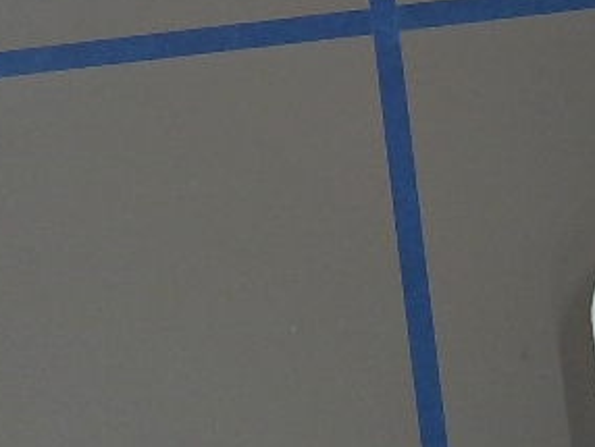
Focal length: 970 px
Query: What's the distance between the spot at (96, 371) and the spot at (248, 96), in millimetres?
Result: ~118 millimetres.
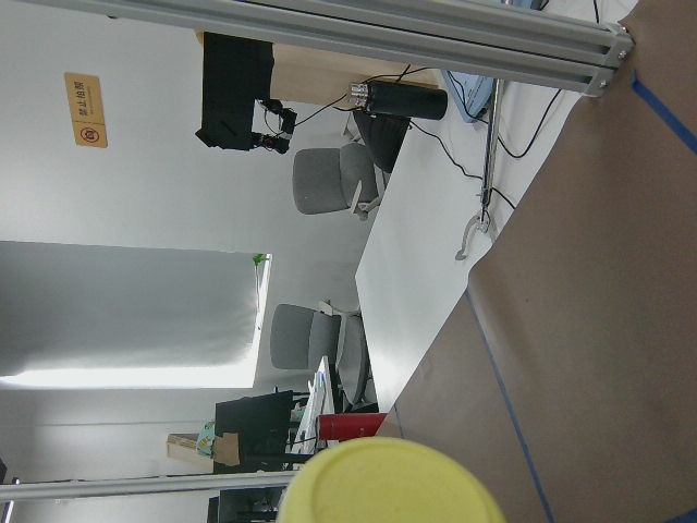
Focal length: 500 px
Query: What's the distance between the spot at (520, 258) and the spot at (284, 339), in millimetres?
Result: ~2580 millimetres.
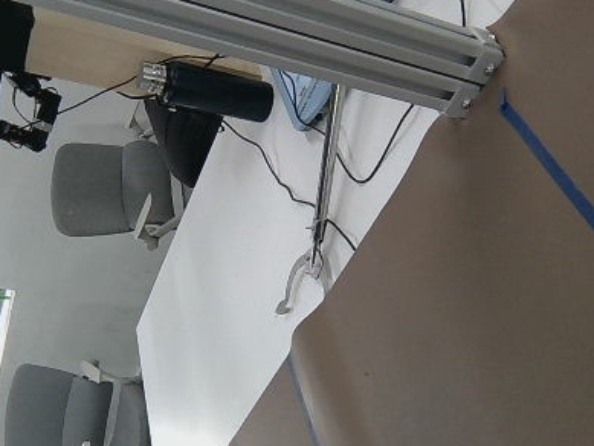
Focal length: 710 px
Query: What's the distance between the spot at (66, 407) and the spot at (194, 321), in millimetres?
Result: ~1841 millimetres.
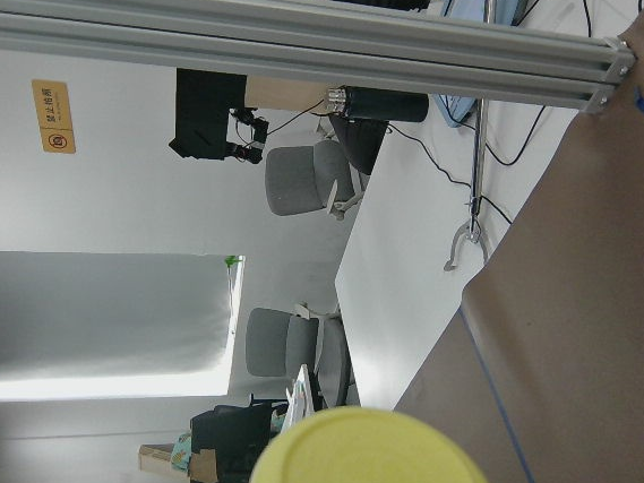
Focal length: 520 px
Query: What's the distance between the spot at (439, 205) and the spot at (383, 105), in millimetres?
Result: ~253 millimetres.
